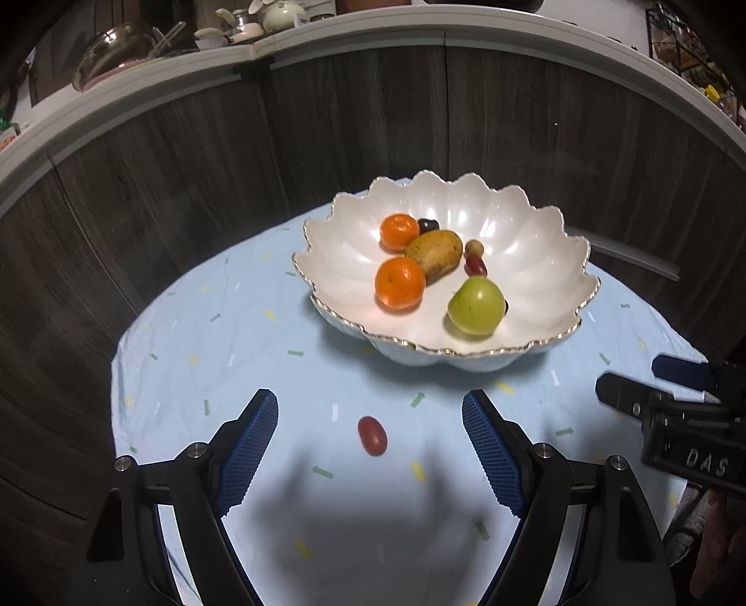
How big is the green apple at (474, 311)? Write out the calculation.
True size ≈ 4.8 cm
Opposite edges: (461, 333), (493, 282)
Size in the image = √((493 - 461)² + (333 - 282)²) = 60 px
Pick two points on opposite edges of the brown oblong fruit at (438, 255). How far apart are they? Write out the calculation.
True size ≈ 4.8 cm
Opposite edges: (422, 234), (450, 271)
Size in the image = √((450 - 422)² + (271 - 234)²) = 46 px
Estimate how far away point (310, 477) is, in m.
0.176
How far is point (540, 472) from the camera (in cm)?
6.2
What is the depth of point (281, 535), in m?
0.145
